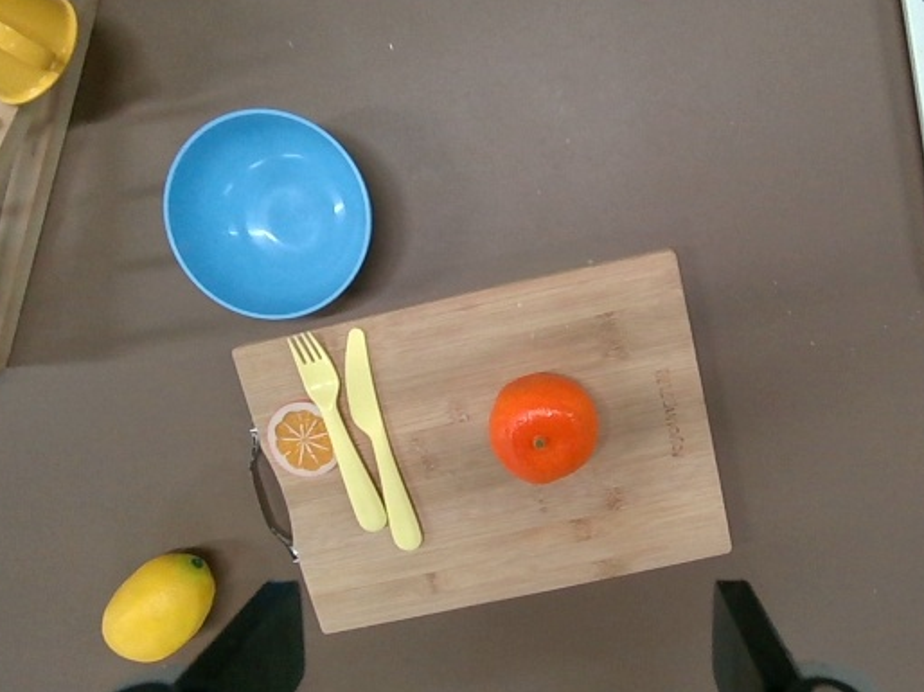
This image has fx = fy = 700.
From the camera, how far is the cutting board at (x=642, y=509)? It's 526 mm away.
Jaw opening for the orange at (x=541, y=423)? That'd be about 72 mm.
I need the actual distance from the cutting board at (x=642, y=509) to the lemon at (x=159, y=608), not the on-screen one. roughly 363 mm
